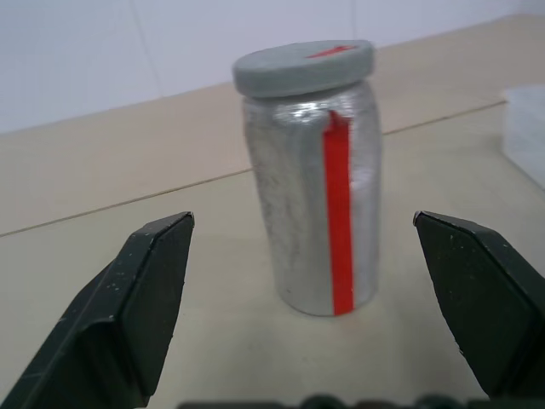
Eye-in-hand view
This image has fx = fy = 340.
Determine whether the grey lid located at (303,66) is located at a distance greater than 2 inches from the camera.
yes
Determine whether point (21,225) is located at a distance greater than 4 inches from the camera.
yes
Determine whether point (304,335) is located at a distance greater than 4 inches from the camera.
yes
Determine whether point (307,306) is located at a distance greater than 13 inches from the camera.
no
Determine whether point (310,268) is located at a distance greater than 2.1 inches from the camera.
yes
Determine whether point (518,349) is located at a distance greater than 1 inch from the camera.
yes
